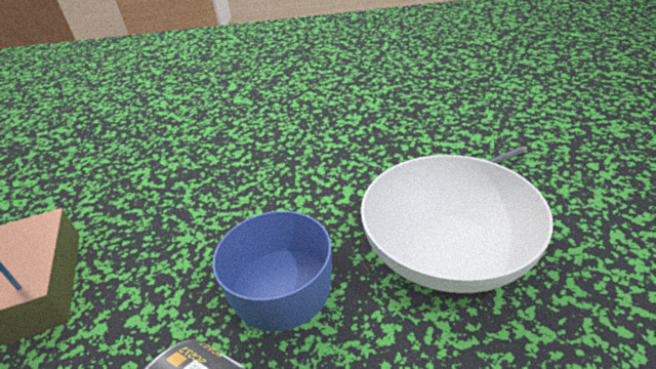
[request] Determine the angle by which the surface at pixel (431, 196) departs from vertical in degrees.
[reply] 53
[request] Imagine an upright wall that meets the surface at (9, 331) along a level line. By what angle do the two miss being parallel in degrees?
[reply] 0
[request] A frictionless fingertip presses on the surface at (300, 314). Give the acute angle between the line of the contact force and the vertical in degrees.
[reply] 83
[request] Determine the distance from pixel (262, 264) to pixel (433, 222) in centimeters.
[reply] 16.5
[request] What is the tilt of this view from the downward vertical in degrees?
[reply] 52
